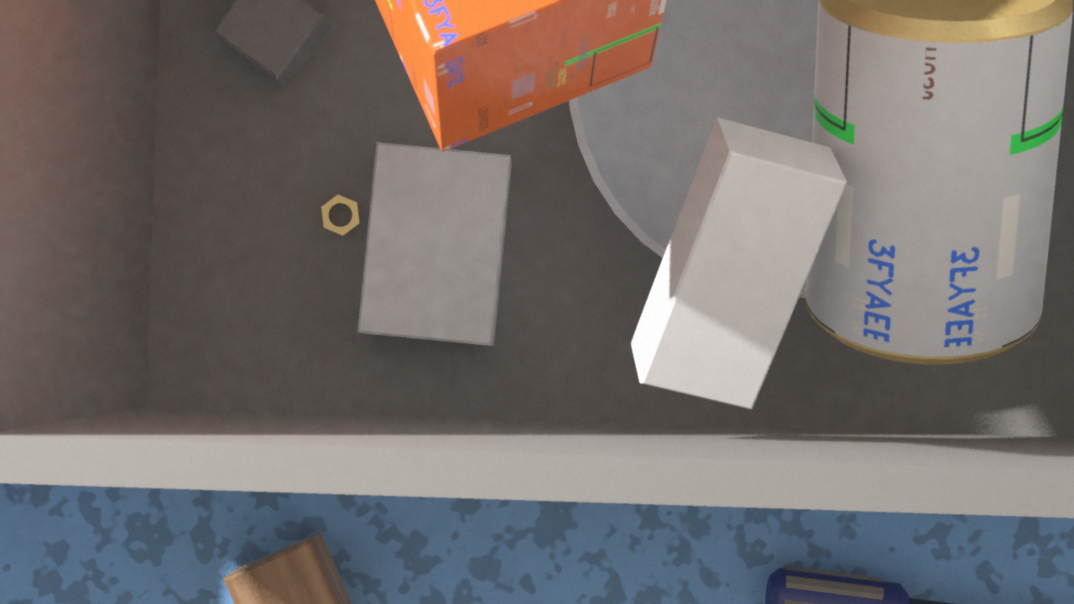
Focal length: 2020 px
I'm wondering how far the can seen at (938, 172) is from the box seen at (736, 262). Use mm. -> 64
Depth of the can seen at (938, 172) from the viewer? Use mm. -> 585
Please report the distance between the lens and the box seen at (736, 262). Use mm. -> 593
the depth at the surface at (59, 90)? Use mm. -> 583
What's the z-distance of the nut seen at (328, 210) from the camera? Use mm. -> 722
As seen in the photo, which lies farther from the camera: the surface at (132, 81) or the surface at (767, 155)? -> surface at (132, 81)
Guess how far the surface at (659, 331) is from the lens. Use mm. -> 604
